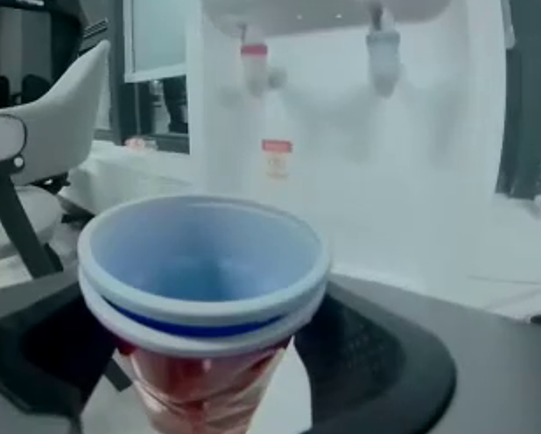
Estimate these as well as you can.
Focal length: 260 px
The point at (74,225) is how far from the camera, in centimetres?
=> 119.3 centimetres
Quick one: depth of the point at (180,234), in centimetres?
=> 9.3 centimetres
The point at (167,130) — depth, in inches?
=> 48.8 inches
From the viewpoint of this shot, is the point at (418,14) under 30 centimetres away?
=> Yep
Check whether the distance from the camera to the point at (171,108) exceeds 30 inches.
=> Yep
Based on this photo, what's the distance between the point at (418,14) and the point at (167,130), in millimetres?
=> 1284 millimetres
